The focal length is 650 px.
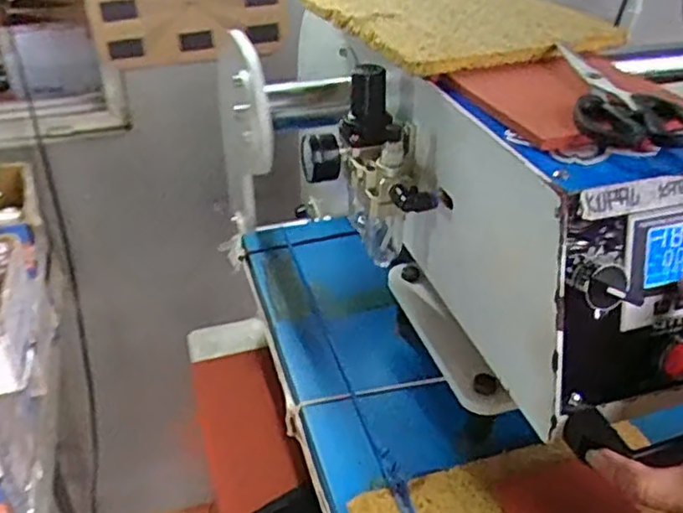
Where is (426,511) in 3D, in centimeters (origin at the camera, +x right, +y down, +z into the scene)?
(6.1, 18.4, 47.0)

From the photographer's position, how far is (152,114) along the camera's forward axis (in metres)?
1.066

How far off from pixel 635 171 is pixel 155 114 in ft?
2.777

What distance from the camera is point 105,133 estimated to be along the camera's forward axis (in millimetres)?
1086

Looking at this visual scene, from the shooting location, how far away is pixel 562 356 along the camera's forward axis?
15.12 inches

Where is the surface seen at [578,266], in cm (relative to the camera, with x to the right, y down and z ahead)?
(13.4, 0.5, 36.9)

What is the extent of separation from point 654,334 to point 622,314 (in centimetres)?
2.8

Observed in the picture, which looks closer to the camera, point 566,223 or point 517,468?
point 566,223

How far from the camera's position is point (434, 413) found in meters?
0.556

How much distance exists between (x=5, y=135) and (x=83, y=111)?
0.122 meters

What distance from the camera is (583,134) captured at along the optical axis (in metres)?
0.393

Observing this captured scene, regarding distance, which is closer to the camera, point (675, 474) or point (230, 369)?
point (675, 474)

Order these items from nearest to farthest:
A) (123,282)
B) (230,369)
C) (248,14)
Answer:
(230,369) < (248,14) < (123,282)

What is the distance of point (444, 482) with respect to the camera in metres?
0.489

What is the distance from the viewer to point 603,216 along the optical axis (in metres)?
0.363

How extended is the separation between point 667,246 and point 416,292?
0.255 m

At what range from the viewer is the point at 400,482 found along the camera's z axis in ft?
1.606

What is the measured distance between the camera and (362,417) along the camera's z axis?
1.823ft

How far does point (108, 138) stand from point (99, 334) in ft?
1.513

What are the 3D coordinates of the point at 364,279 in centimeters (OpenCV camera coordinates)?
(2.5, 2.5, 70.8)

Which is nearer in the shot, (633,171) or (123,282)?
(633,171)

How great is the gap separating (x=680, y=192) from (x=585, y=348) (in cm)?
10.4

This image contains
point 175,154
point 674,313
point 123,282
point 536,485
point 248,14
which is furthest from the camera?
point 123,282
